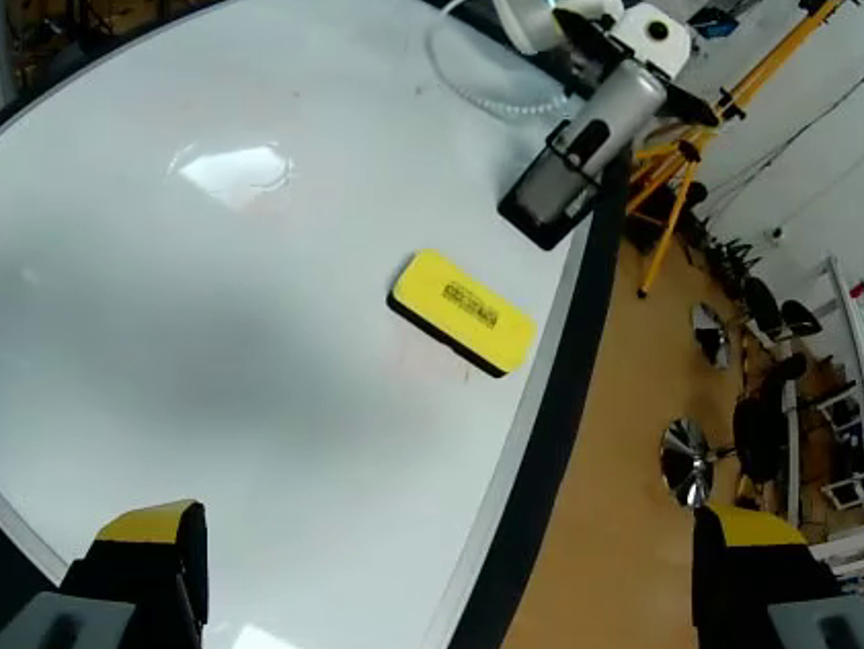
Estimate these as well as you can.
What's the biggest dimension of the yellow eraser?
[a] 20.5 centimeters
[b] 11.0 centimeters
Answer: b
